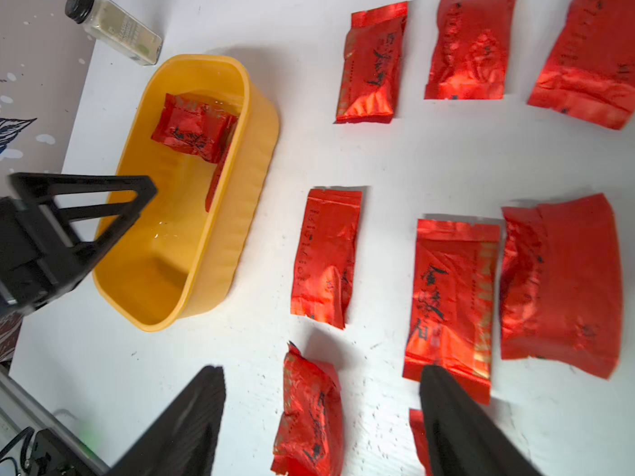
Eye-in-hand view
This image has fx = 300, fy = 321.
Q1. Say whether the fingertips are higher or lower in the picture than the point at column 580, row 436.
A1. higher

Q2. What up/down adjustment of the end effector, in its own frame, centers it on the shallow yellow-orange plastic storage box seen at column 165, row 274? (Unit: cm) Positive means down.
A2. 13.6

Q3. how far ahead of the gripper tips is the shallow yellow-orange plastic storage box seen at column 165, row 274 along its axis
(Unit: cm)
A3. 22.0

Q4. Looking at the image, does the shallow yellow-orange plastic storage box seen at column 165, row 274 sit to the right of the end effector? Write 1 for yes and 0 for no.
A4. 0

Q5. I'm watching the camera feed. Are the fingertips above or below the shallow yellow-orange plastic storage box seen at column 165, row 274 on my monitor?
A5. below

